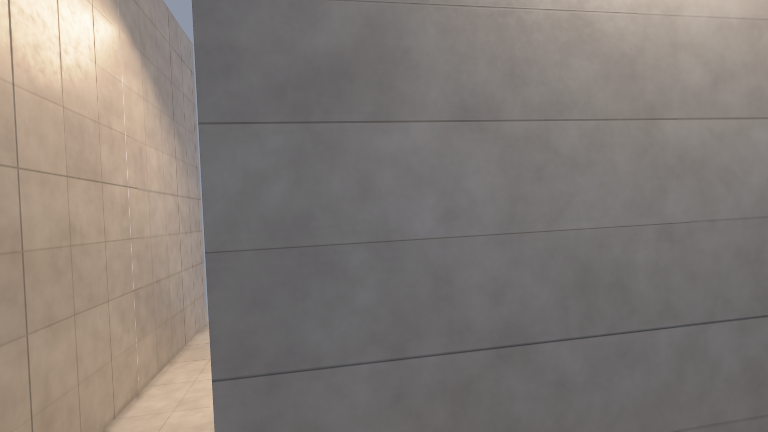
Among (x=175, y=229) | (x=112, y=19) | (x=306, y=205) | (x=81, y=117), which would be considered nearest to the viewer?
(x=306, y=205)

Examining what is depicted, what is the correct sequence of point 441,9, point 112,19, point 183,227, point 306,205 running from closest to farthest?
point 306,205
point 441,9
point 112,19
point 183,227

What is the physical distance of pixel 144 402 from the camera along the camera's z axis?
2.238 meters

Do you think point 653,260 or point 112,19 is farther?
point 112,19

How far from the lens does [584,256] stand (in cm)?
111.9

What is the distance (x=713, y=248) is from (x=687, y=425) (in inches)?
20.44

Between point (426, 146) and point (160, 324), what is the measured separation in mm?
2511

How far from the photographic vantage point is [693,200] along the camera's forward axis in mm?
1184

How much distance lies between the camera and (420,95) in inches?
40.85

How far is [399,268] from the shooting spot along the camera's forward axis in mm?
1026

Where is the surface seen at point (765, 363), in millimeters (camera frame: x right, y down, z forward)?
(1152, 445, 1228)

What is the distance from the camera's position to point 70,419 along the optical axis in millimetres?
1696

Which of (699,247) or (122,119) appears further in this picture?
(122,119)

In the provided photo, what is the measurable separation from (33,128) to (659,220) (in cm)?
219.7

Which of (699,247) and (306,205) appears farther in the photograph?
(699,247)

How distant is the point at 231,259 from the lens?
0.953m

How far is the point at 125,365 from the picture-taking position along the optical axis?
2206 mm

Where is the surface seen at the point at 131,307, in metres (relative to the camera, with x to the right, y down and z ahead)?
(-1.438, 0.521, 2.315)

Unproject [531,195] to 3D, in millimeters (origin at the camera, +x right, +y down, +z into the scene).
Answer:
(396, -55, 1092)

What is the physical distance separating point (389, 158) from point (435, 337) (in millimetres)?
471

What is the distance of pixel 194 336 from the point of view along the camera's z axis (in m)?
3.488

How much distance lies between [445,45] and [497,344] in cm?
79.2

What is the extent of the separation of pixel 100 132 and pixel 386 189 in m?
1.822
